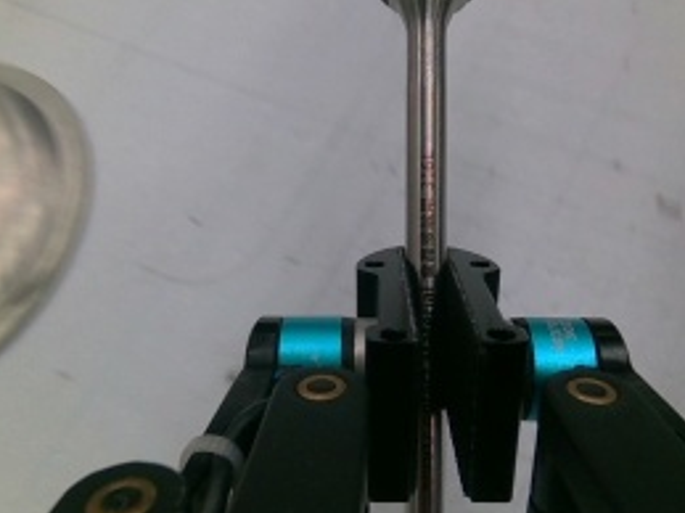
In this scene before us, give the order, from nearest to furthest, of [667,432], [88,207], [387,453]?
[667,432] < [387,453] < [88,207]

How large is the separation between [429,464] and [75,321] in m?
0.14

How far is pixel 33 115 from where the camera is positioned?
234 millimetres

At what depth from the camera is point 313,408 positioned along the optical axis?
0.219 feet

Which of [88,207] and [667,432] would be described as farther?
[88,207]

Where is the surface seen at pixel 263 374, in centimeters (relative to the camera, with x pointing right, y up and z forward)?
(-1.1, -1.7, 8.3)

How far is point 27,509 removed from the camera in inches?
6.89

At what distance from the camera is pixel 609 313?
0.17m

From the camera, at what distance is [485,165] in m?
0.20

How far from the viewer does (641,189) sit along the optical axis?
0.612ft

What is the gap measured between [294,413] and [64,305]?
0.16m

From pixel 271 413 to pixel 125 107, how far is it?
0.20m

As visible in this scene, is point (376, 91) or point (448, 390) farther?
point (376, 91)

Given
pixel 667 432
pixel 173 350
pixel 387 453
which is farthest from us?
pixel 173 350

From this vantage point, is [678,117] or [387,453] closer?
[387,453]

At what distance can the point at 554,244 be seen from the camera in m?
0.18

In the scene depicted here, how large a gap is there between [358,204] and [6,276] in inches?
4.96

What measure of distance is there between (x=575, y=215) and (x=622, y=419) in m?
0.14

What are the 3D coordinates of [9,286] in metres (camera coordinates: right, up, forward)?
(-0.116, -0.011, 0.204)

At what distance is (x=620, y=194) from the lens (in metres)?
0.19

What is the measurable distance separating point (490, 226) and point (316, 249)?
59mm

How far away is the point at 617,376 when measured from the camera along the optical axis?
0.07 m

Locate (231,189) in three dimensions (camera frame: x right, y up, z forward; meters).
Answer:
(-0.040, 0.024, 0.211)
